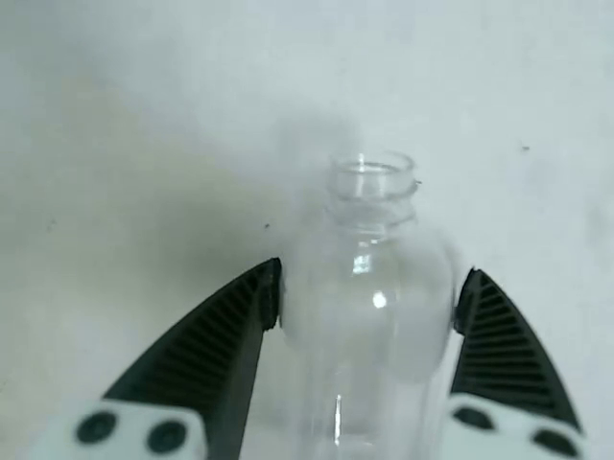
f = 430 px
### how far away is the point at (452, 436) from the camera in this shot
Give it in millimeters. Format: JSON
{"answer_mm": 74}

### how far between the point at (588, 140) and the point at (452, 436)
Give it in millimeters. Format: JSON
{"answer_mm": 91}

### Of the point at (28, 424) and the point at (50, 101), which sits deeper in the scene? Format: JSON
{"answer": "point at (28, 424)"}

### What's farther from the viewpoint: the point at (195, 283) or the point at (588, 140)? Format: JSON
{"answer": "point at (195, 283)"}

